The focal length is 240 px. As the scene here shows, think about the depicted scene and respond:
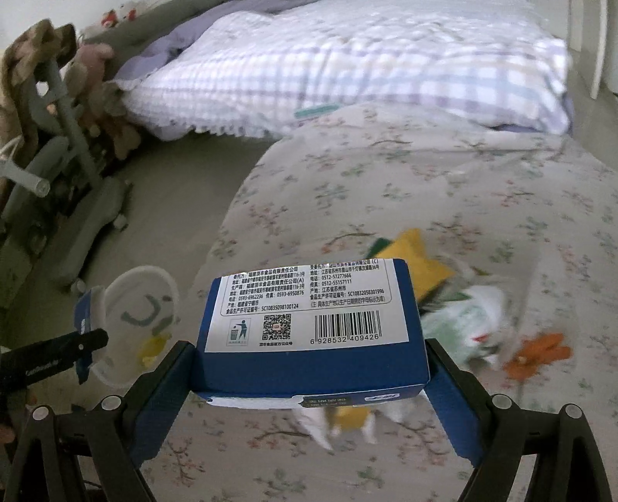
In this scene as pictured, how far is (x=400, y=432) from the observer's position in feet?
0.500

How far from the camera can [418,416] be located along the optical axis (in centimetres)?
15.5

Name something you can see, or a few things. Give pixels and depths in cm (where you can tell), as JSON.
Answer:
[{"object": "white-green bag", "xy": [471, 313], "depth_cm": 14.0}, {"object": "bin", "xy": [139, 309]}, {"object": "yellow wrapper", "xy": [420, 258], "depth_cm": 17.8}]

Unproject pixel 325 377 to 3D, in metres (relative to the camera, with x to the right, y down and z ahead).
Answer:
(0.007, 0.043, 0.085)

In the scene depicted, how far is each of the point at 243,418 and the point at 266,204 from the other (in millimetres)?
229

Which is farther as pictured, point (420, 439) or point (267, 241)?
point (267, 241)

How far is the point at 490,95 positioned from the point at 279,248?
32.2 centimetres

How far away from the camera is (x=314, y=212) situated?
0.275m

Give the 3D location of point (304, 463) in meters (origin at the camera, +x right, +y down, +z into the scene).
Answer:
(-0.001, 0.160, 0.155)

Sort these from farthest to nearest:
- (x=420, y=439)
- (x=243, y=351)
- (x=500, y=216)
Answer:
(x=500, y=216), (x=420, y=439), (x=243, y=351)

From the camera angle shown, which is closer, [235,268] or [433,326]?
[433,326]

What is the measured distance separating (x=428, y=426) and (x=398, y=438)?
2.4 cm

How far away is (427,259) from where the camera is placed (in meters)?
0.176

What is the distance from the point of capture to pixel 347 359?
3.44 inches

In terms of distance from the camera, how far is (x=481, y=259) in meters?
0.203

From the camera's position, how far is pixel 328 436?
163mm

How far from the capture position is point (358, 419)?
0.539 ft
